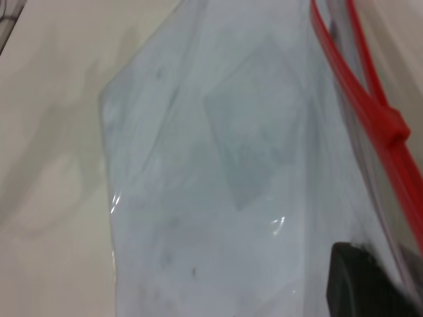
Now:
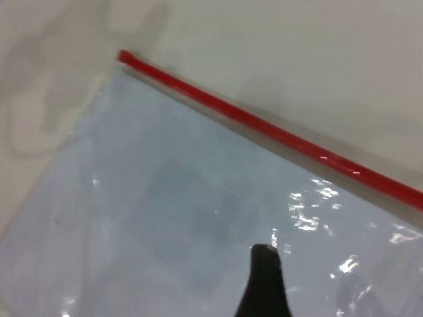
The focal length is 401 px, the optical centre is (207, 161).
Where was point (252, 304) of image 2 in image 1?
on the gripper
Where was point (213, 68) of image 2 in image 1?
[216, 35]
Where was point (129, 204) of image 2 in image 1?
[157, 218]
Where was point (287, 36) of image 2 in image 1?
out of view
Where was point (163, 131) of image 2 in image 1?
[178, 123]
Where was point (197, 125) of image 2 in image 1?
[212, 101]
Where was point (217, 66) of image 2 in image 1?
[220, 30]
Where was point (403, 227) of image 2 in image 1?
out of view
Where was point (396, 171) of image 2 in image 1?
out of view
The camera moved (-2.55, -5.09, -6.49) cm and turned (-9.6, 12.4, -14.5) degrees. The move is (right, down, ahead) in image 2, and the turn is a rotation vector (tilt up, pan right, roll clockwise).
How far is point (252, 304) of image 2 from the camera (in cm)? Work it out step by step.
Match in image 1: it moves with the camera, so can't triangulate
Depth ≈ 9.2 cm
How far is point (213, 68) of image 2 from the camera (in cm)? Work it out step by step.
Match in image 1: (216, 35)
Lens distortion: small
Corrected for the turn = (216, 35) rotated by (9.6, -12.4, 14.5) degrees = (170, -49)
Disparity in y = -49 - 68 = -117 px
Pixels from centre = -49 - 161 = -210 px
Depth = (focal length * move down - pixels from centre * move ahead) / disparity = (401 * (-5.09) - (-210) * (-6.49)) / (-117) = (-2041.09 - 1362.9) / (-117) = -3403.99 / (-117) = 29.1 cm
